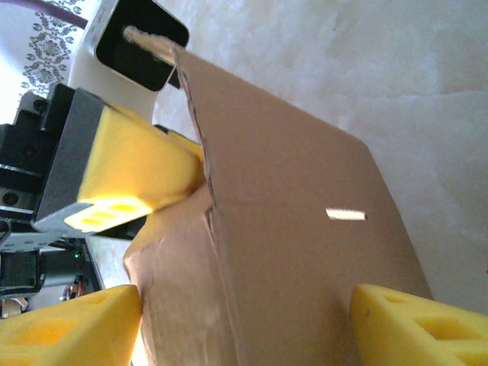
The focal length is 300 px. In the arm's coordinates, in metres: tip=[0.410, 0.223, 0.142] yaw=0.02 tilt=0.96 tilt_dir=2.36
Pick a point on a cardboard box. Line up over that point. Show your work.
Cardboard box: pixel (245, 271)
Going straight down, the gripper lands at: (246, 299)
Error right in the picture ≈ 0.013 m
Error up in the picture ≈ 0.011 m
Picture right, in the arm's axes = (cos(yaw), sin(yaw)) = (cos(0.02), sin(0.02)) = (1.000, 0.020)
Picture up, in the arm's axes = (-sin(yaw), cos(yaw)) = (-0.020, 1.000)
Move = error right × picture right + error up × picture up = 0.013 × (1.000, 0.020) + 0.011 × (-0.020, 1.000) = (0.013, 0.011) m
Target = tip + move = (0.410, 0.223) + (0.013, 0.011) = (0.423, 0.234) m
Distance to move = √(0.013² + 0.011²) = 0.017 m
Lined up before moving (within 0.02 m)? 0.017 < 0.02, so yes
